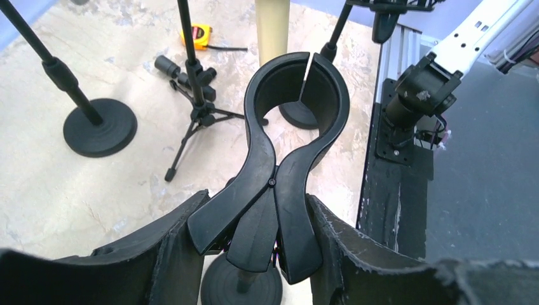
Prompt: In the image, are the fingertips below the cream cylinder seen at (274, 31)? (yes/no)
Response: yes

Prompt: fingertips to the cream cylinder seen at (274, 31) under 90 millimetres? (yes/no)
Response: no

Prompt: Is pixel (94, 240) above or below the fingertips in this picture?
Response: below

